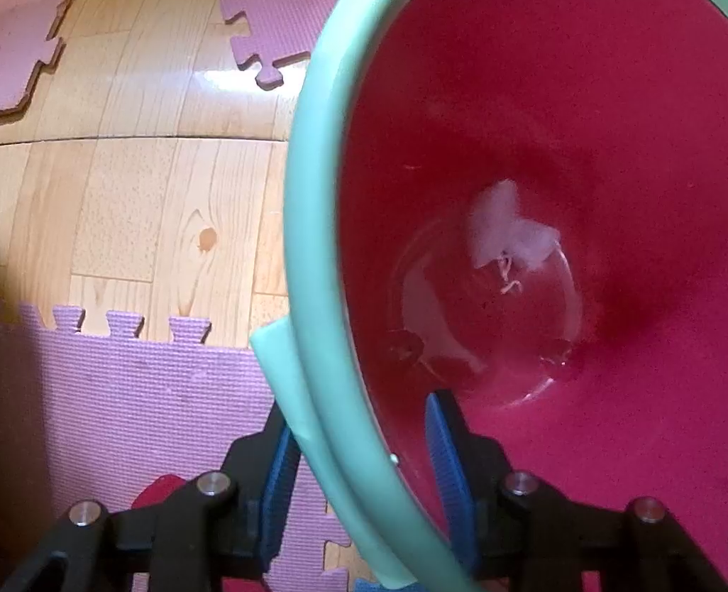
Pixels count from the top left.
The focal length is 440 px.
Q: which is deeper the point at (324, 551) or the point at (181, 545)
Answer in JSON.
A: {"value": "point at (324, 551)"}
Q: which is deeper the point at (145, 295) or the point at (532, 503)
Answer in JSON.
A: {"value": "point at (145, 295)"}
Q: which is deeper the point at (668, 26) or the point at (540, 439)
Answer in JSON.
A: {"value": "point at (540, 439)"}
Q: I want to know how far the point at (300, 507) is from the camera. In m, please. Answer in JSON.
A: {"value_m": 0.326}
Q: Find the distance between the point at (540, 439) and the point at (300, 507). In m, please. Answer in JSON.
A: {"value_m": 0.197}
